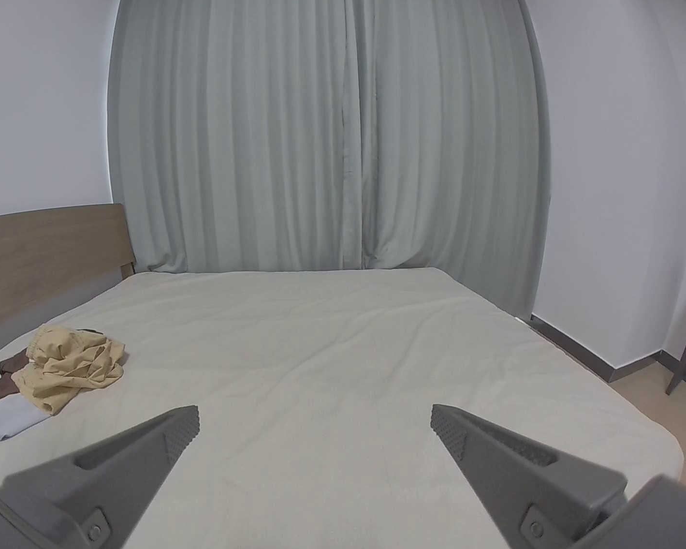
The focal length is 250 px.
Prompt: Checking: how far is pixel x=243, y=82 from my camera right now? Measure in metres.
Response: 1.12 m.

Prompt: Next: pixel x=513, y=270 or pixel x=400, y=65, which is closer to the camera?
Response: Pixel x=400, y=65.

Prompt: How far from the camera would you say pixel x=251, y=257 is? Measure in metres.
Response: 1.44 m.

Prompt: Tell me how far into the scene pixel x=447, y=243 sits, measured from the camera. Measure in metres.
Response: 1.47 m.

